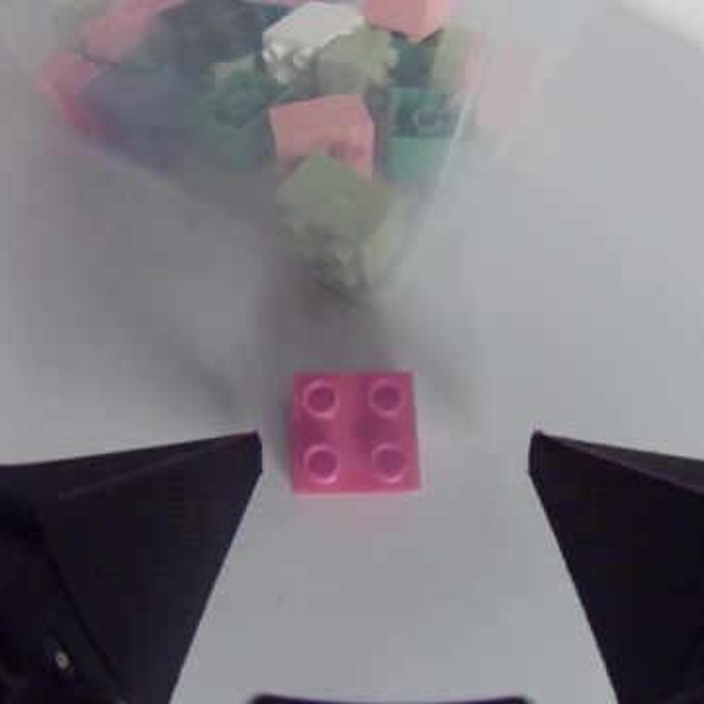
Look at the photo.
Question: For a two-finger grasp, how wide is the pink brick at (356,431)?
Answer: approx. 3.1 cm

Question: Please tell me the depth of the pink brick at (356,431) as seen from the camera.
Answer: approx. 10.7 cm

